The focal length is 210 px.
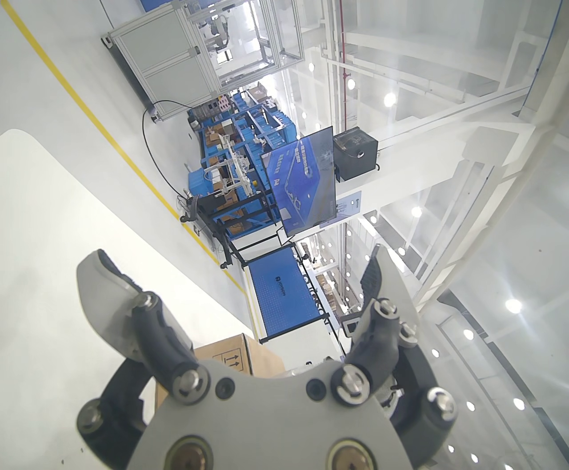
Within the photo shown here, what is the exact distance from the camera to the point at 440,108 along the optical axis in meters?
3.473

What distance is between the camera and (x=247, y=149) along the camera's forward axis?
3.674 metres

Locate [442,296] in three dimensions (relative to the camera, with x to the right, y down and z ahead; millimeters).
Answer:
(4252, 1445, 5132)

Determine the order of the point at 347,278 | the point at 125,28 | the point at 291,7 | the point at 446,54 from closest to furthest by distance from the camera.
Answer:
1. the point at 125,28
2. the point at 291,7
3. the point at 446,54
4. the point at 347,278

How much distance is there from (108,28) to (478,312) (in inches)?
306.47

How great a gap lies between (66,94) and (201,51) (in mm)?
1717

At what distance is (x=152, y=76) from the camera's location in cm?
233.9

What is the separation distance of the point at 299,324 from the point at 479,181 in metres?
4.123

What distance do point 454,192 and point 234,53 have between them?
4.619 m

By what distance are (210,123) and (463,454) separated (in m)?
9.601

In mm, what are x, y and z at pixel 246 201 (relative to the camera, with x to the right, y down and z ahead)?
(-323, -473, 2716)

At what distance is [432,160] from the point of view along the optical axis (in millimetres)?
3426

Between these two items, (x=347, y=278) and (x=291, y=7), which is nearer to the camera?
(x=291, y=7)

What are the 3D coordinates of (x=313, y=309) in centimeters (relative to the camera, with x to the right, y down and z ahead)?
(65.0, 111.9, 337.9)

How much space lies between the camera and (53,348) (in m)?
0.197

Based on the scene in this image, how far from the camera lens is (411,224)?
4738mm

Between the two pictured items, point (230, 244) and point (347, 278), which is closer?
point (230, 244)

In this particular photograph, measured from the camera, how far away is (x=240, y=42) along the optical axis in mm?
3232

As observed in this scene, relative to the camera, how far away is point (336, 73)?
4284mm

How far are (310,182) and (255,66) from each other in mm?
1915

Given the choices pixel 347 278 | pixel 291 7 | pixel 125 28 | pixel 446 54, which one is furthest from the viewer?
pixel 347 278

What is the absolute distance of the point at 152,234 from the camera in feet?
5.451

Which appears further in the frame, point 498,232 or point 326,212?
point 498,232
